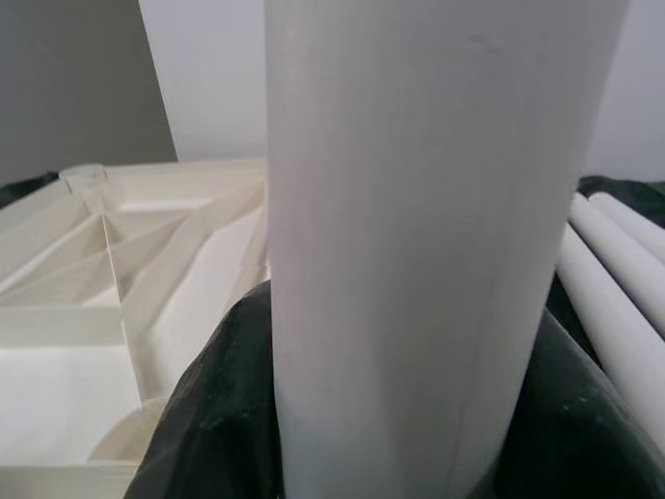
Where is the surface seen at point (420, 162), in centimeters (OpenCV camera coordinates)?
(1.0, -0.9, 4.8)

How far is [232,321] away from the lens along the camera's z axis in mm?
68

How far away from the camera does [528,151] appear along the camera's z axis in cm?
5.0

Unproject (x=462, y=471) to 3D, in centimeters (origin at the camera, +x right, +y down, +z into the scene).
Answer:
(1.8, 3.1, 5.7)

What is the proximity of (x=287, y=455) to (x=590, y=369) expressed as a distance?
0.045 m

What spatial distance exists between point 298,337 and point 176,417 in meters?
0.020

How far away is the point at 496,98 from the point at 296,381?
42 millimetres

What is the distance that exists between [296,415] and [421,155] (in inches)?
1.49

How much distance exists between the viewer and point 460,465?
57mm

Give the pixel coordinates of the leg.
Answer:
[416,261]

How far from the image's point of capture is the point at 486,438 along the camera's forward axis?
57 millimetres

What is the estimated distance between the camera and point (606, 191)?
47.1cm

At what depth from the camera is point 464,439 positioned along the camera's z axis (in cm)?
5.6

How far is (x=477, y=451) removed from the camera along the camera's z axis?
0.057m

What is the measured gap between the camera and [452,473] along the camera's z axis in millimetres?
57
